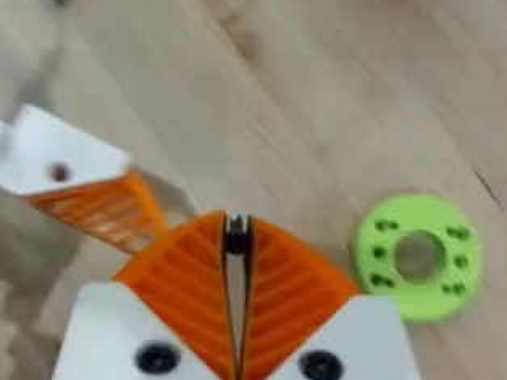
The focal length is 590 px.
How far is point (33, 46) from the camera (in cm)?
45.3
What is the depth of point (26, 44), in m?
0.453
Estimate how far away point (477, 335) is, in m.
0.441
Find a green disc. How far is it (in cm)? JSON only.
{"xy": [419, 243], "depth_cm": 44.4}
